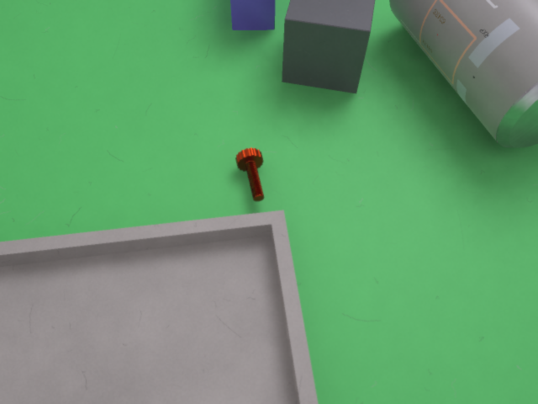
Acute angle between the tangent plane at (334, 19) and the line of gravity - 90 degrees
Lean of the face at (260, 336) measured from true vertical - 90 degrees
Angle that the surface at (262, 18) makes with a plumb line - 0 degrees
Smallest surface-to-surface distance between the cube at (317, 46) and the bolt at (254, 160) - 62 mm
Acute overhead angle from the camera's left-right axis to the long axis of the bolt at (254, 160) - 78 degrees
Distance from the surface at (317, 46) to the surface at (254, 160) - 75 mm
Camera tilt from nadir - 32 degrees
